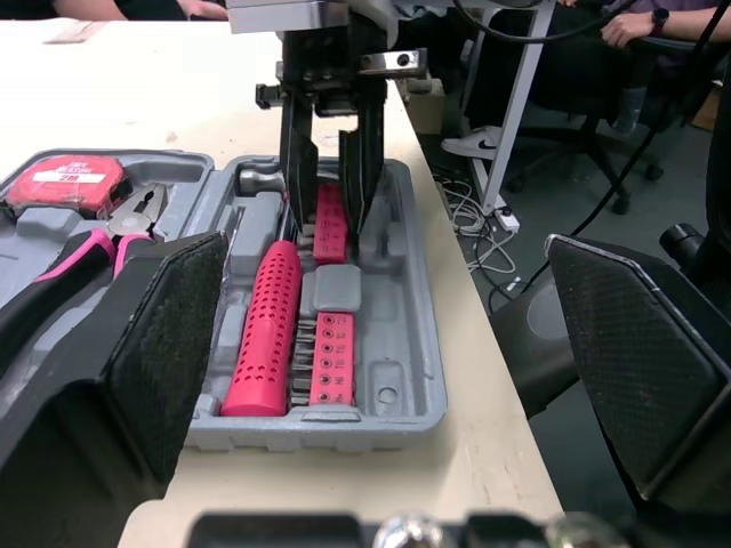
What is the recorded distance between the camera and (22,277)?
0.228m

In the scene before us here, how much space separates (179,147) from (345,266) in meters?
0.216

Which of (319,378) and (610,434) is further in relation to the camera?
(319,378)

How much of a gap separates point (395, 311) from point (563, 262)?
5.07 inches

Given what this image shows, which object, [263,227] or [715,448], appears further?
[263,227]

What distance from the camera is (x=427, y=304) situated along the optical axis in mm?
199

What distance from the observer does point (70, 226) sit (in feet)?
0.787

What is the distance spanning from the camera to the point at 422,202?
0.309 metres

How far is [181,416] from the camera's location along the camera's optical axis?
0.243 ft

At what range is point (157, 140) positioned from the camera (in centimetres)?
36.1

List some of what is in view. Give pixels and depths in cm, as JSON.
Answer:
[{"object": "case", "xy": [344, 428], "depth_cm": 15.3}]

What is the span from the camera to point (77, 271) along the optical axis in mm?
211

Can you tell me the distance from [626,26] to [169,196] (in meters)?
1.123

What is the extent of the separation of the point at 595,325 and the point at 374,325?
0.138 m

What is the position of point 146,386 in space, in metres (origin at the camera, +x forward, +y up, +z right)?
(0.063, -0.016, -0.031)

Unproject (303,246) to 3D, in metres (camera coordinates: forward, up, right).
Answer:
(0.240, 0.015, -0.033)

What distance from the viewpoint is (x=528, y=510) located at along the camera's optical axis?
0.501 feet

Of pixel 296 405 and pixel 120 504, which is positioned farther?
pixel 296 405
